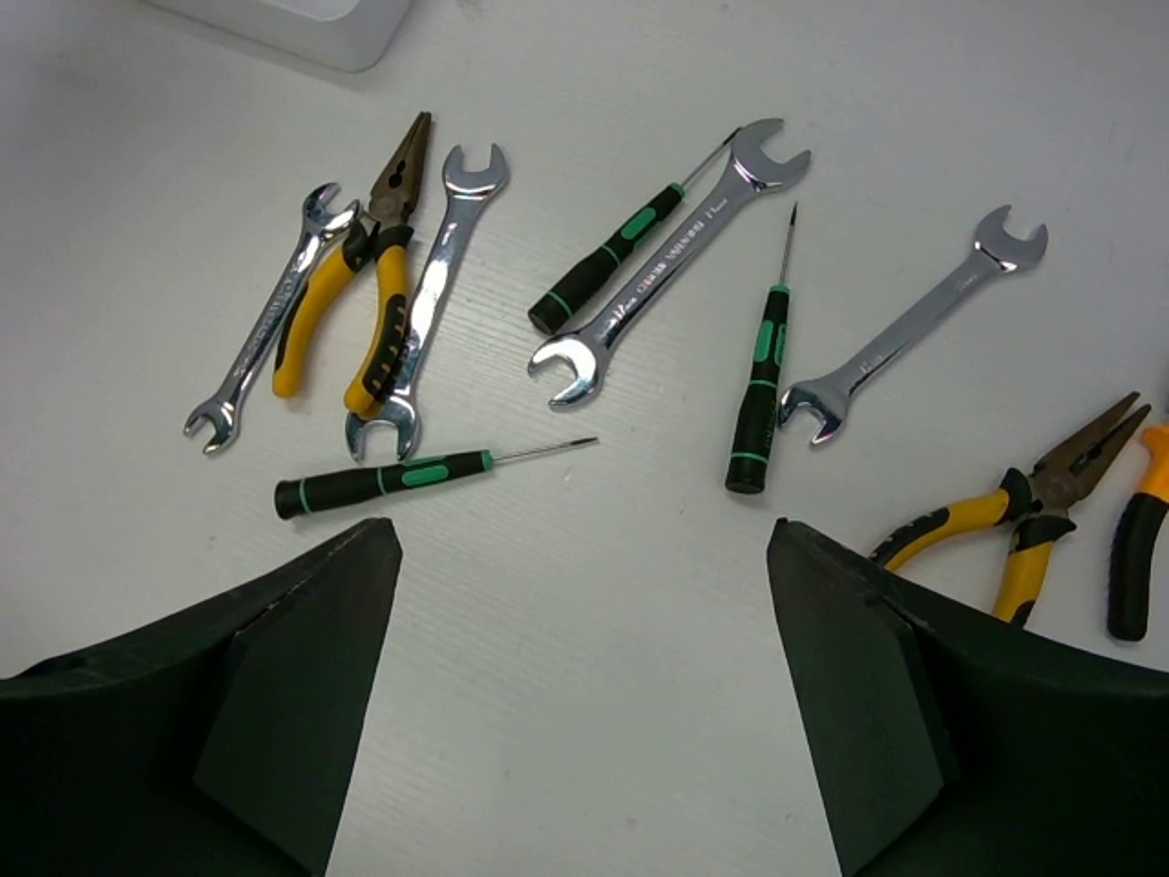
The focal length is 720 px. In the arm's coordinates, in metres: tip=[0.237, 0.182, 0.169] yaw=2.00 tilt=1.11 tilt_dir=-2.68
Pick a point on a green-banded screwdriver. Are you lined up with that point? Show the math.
Green-banded screwdriver: at (757, 412)
Where the gripper would land if it went straight down: (613, 580)
Gap right in the picture ≈ 0.064 m
Gap up in the picture ≈ 0.071 m
Picture right, in the arm's axes = (cos(yaw), sin(yaw)) = (cos(2.00), sin(2.00)) = (-0.416, 0.909)
Picture up, in the arm's axes = (-sin(yaw), cos(yaw)) = (-0.909, -0.416)
Move = gap right · picture right + gap up · picture up = 0.064 · (-0.416, 0.909) + 0.071 · (-0.909, -0.416) = (-0.091, 0.029) m
Goal = tip + move = (0.237, 0.182) + (-0.091, 0.029) = (0.146, 0.211) m
Length of the move = √((-0.091)² + 0.029²) = 0.096 m
Lined up (within 0.02 m)? 0.096 ≥ 0.02, so no
